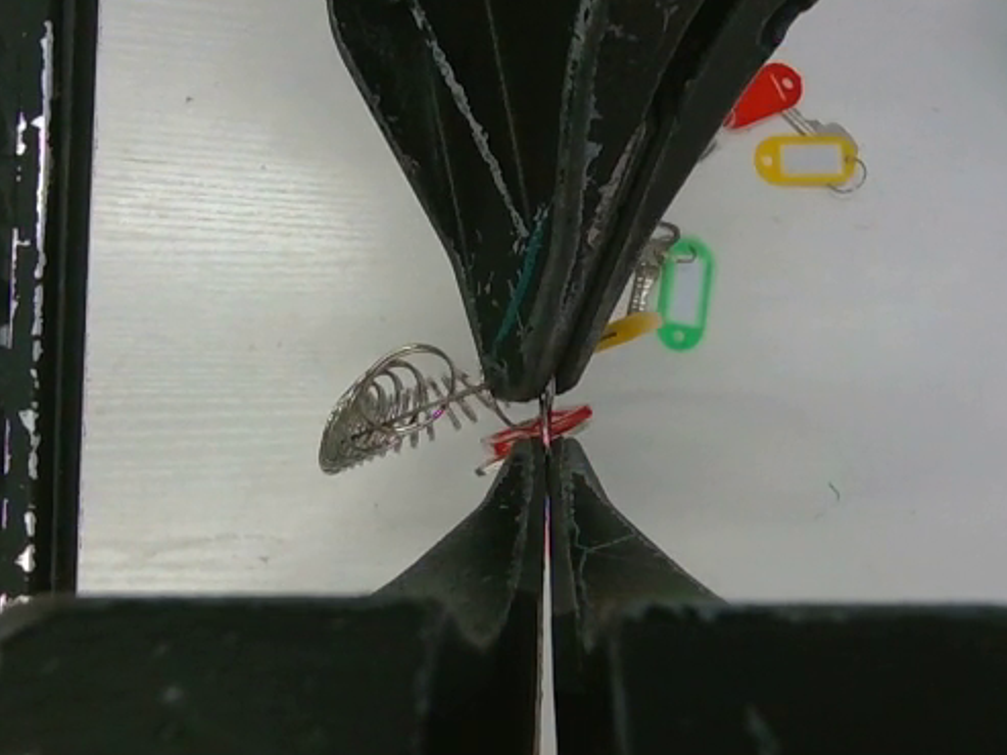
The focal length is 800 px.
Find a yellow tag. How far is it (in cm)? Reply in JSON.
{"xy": [801, 162], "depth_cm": 36.0}
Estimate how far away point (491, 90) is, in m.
0.123
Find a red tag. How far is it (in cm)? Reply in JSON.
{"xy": [775, 90], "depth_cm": 35.8}
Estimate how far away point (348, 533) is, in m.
0.308
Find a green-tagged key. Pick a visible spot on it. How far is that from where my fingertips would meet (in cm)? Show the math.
Where the fingertips would meet: pixel (549, 454), depth ≈ 14.9 cm
Green-tagged key: pixel (689, 270), depth ≈ 34.6 cm
Forward = object depth - fingertip depth = 34.6 - 14.9 = 19.7 cm
Right of the fingertips ≈ 5.8 cm
Down from the fingertips ≈ -5.7 cm
Straight-line distance = sqrt(forward^2 + right^2 + down^2) = sqrt(19.7^2 + 5.8^2 + (-5.7)^2) = 21.3 cm
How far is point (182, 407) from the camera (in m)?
0.297
